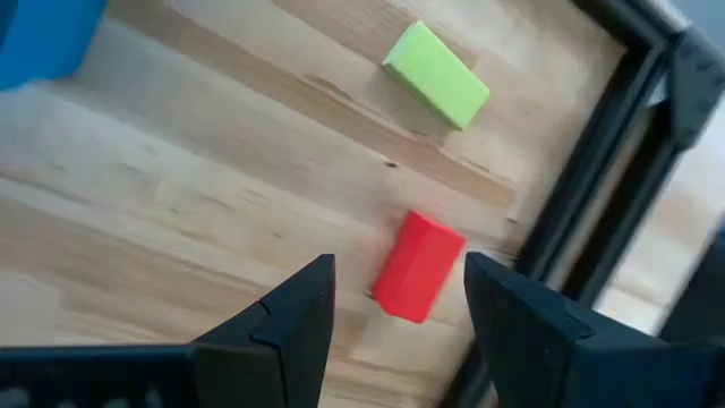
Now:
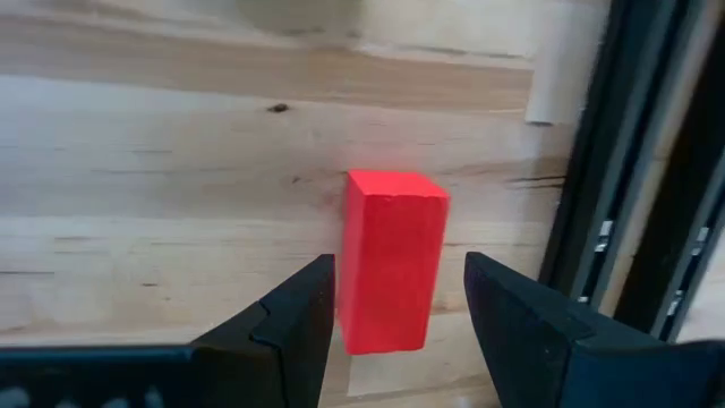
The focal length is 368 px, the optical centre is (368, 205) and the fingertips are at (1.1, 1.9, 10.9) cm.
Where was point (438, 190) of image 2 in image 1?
[458, 234]
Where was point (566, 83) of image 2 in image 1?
[530, 205]
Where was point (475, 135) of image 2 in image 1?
[479, 215]
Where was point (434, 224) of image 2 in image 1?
[452, 251]
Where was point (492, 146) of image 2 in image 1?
[485, 224]
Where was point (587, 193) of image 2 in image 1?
[529, 265]
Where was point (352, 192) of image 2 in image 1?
[410, 221]
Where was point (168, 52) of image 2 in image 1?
[355, 120]
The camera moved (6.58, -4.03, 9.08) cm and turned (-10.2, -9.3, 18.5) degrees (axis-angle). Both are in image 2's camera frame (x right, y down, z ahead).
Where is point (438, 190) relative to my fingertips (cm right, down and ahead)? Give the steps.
Same point in image 1: (458, 234)
Lens distortion: small
Corrected for the turn = (458, 234) rotated by (10.2, 9.3, -18.5) degrees = (519, 127)
Disparity in x = 519 - 438 = 81 px
Pixels from centre = 519 - 368 = 151 px
Depth = (focal length * move right - pixels from centre * move ahead) / disparity = (368 * 6.58 - 151 * 9.08) / 81 = (2421.44 - 1371.08) / 81 = 1050.36 / 81 = 13.0 cm
Right of the camera = (x - centre x) * depth / focal length = (438 - 368) * 13.0 / 368 = 2.5 cm
Down from the camera = (y - centre y) * depth / focal length = (190 - 205) * 13.0 / 368 = -0.5 cm
From the fingertips = (right, down, depth) - fingertips = (2.5, -0.5, 13.0) - (1.1, 1.9, 10.9) = (1.4, -2.4, 2.1) cm
Would the fingertips close on that exact spot? no
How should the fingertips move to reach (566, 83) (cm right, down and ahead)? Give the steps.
Same point in image 1: (530, 205)
Lens distortion: small
Corrected for the turn = (530, 205) rotated by (10.2, 9.3, -18.5) degrees = (592, 68)
Disparity in x = 592 - 566 = 26 px
Pixels from centre = 592 - 368 = 224 px
Depth = (focal length * move right - pixels from centre * move ahead) / disparity = (368 * 6.58 - 224 * 9.08) / 26 = (2421.44 - 2033.92) / 26 = 387.52 / 26 = 14.9 cm
Right of the camera = (x - centre x) * depth / focal length = (566 - 368) * 14.9 / 368 = 8.0 cm
Down from the camera = (y - centre y) * depth / focal length = (83 - 205) * 14.9 / 368 = -4.9 cm
From the fingertips = (right, down, depth) - fingertips = (8.0, -4.9, 14.9) - (1.1, 1.9, 10.9) = (6.9, -6.8, 4.0) cm
Would the fingertips close on that exact spot? no
